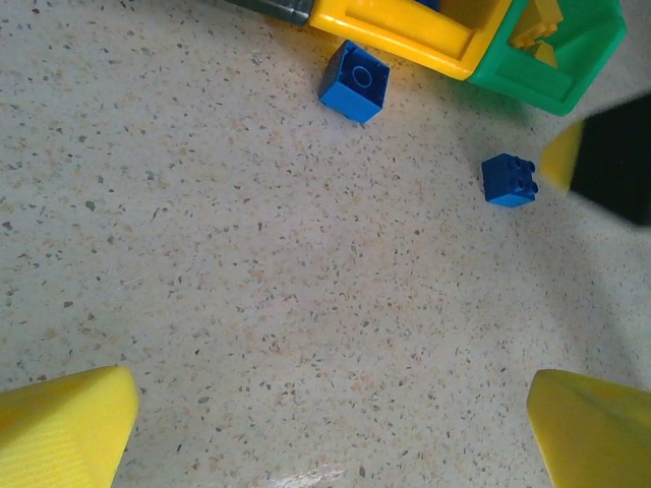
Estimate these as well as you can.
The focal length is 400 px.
For alignment with the green bin at pixel [591, 31], what lateral step should the arm take? 19.7 cm to the right
How far forward must the end effector still travel before its fingertips come level with the yellow bin at pixel [449, 41]? 20.4 cm
how much left or right till im lined up with the blue lego at pixel [356, 78] 1.3 cm to the right
How far left or right should I steer the arm to line up with the yellow bin at pixel [449, 41]? 7.0 cm to the right
Would the hand remain short of the green bin at pixel [591, 31] following a 40 cm forward move along its axis? Write 1 for yes and 0 for no. 0
